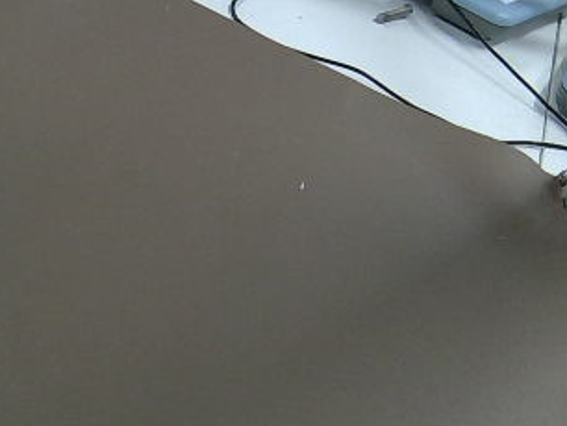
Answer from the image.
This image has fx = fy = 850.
The surface at <345, 23> sits 89.9 centimetres from the camera.
From where the picture was taken, the surface at <423, 82> is about 85.6 centimetres away.
Depth-wise, of the surface at <364, 39> and the surface at <163, 165>, the nearer is the surface at <163, 165>.
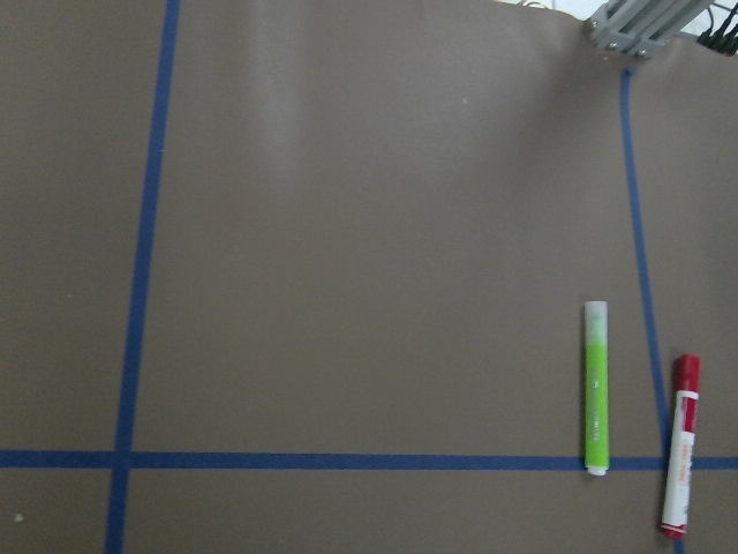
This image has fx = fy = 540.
The surface at <39, 296> sits 33.8 centimetres from the camera.
From where the picture was taken, the surface at <420, 343> is about 39.2 centimetres away.
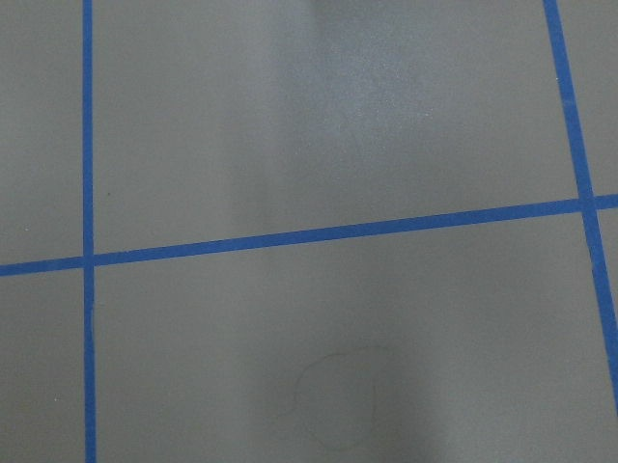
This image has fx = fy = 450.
The surface at <68, 264> sits 39.1 centimetres from the camera.
From where the picture was taken, the surface at <152, 305> is about 37.3 centimetres away.
